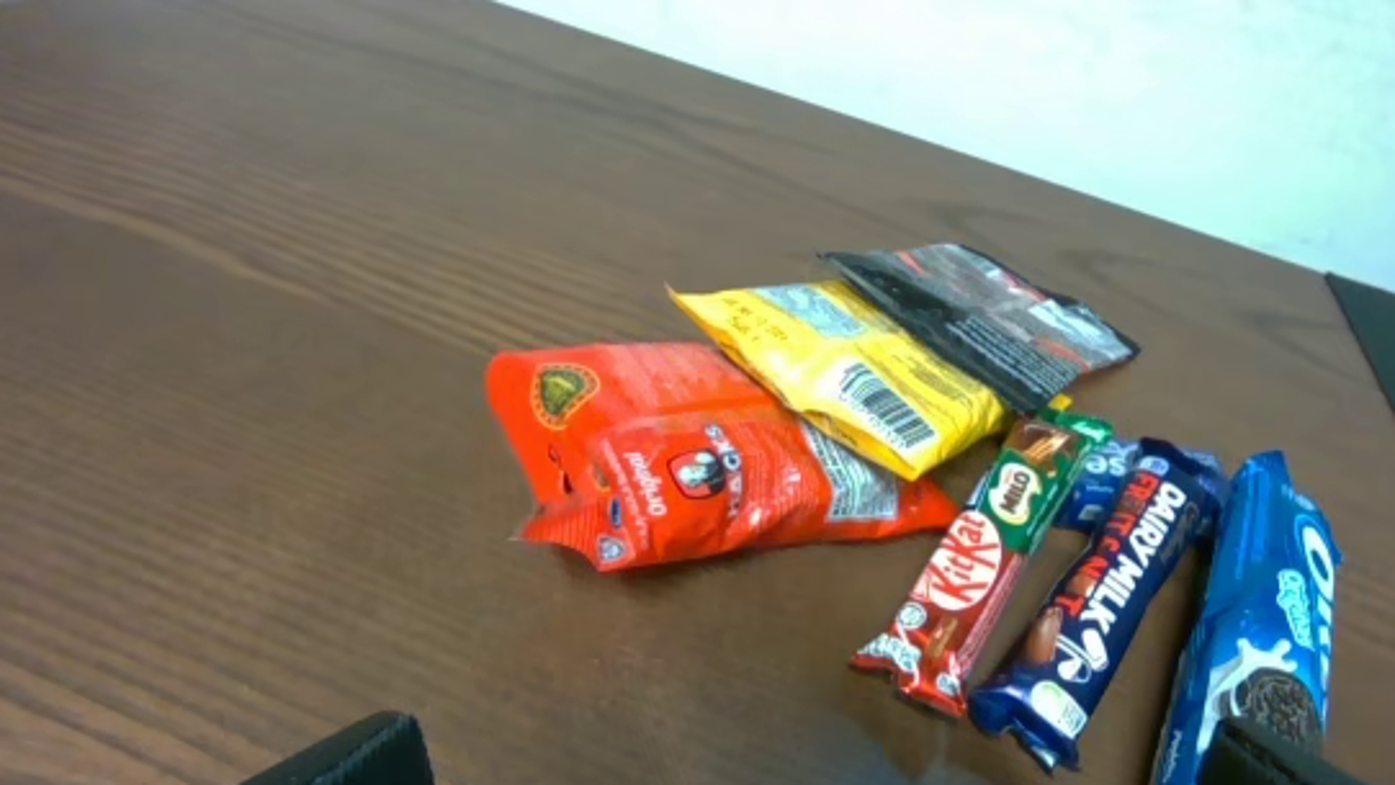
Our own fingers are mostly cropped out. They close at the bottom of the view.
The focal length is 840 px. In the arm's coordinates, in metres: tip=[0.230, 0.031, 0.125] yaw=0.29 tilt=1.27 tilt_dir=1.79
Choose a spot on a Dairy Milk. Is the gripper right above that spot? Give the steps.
Dairy Milk: at (1108, 606)
Where the gripper would land: below the image
Error right in the image ≈ 0.126 m
Error up in the image ≈ 0.120 m
Image right, in the arm's axes = (cos(yaw), sin(yaw)) = (cos(0.29), sin(0.29)) = (0.958, 0.286)
Image up, in the arm's axes = (-sin(yaw), cos(yaw)) = (-0.286, 0.958)
Move = error right · image right + error up · image up = 0.126 · (0.958, 0.286) + 0.120 · (-0.286, 0.958) = (0.086, 0.151) m
New position = tip + move = (0.230, 0.031) + (0.086, 0.151) = (0.316, 0.182) m
Distance to move = √(0.086² + 0.151²) = 0.174 m
Lined up (within 0.02 m)? 0.174 ≥ 0.02, so no
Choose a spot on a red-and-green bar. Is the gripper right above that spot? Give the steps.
Red-and-green bar: at (989, 557)
Where the gripper would land: below the image
Error right in the image ≈ 0.086 m
Error up in the image ≈ 0.133 m
Image right, in the arm's axes = (cos(yaw), sin(yaw)) = (cos(0.29), sin(0.29)) = (0.958, 0.286)
Image up, in the arm's axes = (-sin(yaw), cos(yaw)) = (-0.286, 0.958)
Move = error right · image right + error up · image up = 0.086 · (0.958, 0.286) + 0.133 · (-0.286, 0.958) = (0.044, 0.152) m
New position = tip + move = (0.230, 0.031) + (0.044, 0.152) = (0.274, 0.183) m
Distance to move = √(0.044² + 0.152²) = 0.158 m
Lined up (within 0.02 m)? 0.158 ≥ 0.02, so no
